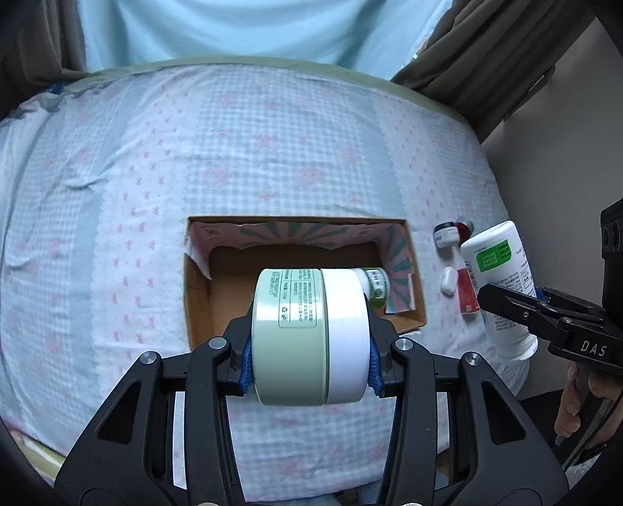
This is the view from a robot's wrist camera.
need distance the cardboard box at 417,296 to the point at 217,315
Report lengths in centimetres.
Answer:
28.8 cm
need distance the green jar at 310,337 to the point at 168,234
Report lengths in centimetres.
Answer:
34.2 cm
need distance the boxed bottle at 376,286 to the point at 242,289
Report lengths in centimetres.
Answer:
19.3 cm
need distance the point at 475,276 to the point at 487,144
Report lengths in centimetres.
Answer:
97.5 cm
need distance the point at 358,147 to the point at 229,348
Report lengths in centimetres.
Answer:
48.9 cm
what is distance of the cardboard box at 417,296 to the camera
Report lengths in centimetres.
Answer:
31.8 cm
